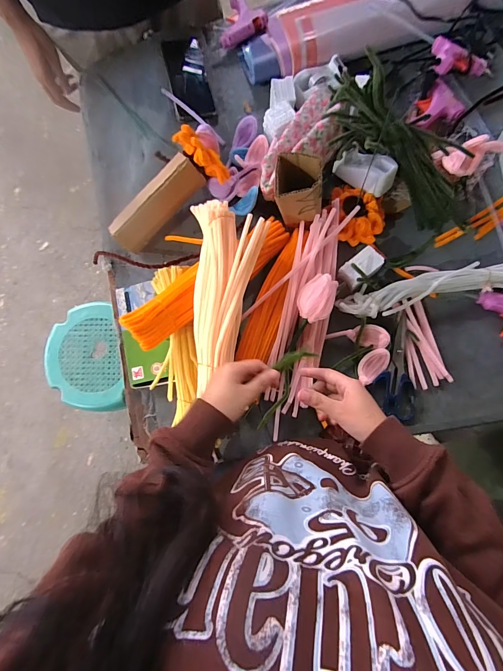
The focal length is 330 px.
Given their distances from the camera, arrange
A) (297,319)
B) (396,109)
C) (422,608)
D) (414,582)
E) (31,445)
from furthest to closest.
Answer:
(31,445) > (396,109) > (297,319) > (414,582) > (422,608)

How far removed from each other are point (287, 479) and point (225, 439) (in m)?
0.214

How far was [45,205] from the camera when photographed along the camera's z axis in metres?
1.487

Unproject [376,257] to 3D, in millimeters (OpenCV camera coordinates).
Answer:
(200, -126, 530)

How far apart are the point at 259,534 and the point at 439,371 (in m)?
0.417

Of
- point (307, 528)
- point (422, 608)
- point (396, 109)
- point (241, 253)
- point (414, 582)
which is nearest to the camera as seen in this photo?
point (422, 608)

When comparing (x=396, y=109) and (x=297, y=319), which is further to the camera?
(x=396, y=109)

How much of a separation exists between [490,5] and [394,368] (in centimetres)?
64.2

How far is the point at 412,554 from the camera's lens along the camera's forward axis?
25.0 centimetres

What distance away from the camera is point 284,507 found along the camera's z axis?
0.295 metres

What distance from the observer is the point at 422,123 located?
56.2 cm

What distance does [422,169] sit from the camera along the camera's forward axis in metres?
0.528

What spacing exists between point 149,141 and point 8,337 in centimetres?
124.4

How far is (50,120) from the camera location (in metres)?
1.462

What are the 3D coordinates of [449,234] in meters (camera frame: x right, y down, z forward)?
(0.337, -0.173, 0.562)

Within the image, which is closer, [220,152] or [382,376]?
[382,376]

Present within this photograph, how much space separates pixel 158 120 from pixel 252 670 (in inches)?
30.40

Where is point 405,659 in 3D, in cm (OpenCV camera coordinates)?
(7.8, 16.5, 16.8)

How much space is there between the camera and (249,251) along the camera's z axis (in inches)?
18.82

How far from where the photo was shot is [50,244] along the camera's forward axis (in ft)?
4.758

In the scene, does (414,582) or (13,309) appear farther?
(13,309)

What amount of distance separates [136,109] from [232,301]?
471 mm

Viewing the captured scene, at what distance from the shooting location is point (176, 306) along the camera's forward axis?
49.9 cm
